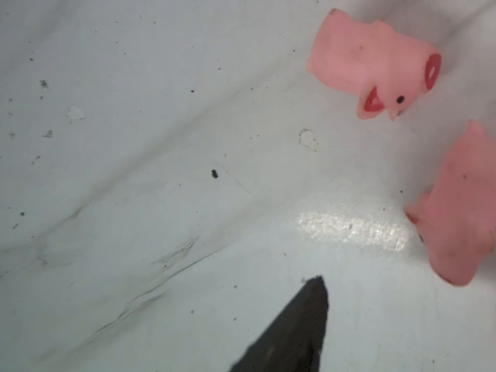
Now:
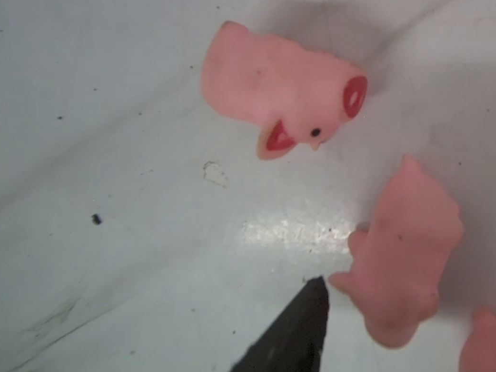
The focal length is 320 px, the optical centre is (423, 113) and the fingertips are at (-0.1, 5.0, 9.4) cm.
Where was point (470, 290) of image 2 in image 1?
out of view
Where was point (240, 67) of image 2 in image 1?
[345, 44]
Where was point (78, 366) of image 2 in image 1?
[194, 294]
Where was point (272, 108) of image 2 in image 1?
[370, 76]
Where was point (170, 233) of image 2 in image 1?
[270, 187]
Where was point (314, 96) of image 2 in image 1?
[402, 68]
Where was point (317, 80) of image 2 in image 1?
[406, 55]
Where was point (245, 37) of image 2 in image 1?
[349, 20]
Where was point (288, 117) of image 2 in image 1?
[381, 84]
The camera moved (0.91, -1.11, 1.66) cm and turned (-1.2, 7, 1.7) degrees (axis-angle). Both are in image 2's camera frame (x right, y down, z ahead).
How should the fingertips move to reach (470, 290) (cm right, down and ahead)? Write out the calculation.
In image 1: out of view, so can't triangulate
Depth ≈ 11.3 cm
Right of the camera ≈ 1.6 cm
Down from the camera ≈ 5.9 cm
From the fingertips = (right, down, depth) - fingertips = (1.6, 5.9, 11.3) - (-0.1, 5.0, 9.4) = (1.7, 0.9, 1.9) cm
Would the fingertips close on that exact spot? maybe
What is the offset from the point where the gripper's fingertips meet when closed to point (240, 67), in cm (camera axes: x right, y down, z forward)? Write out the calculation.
In image 1: (345, 44)
Lens distortion: small
Corrected for the turn = (345, 44) rotated by (1.2, -7, -1.7) degrees = (299, 37)
Parallax in x = 299 - 240 = 59 px
Pixels from centre = 299 - 423 = -124 px
Depth = (focal length · move right - pixels from centre · move ahead) / parallax = (320 · 0.91 - (-124) · 1.66) / 59 = (291.2 - (-205.84)) / 59 = 497.04 / 59 = 8.4 cm
Right of the camera = (x - centre x) · depth / focal length = (240 - 423) · 8.4 / 320 = -4.8 cm
Down from the camera = (y - centre y) · depth / focal length = (67 - 113) · 8.4 / 320 = -1.2 cm
From the fingertips = (right, down, depth) - fingertips = (-4.8, -1.2, 8.4) - (-0.1, 5.0, 9.4) = (-4.7, -6.2, -1.0) cm
Would the fingertips close on that exact spot? no
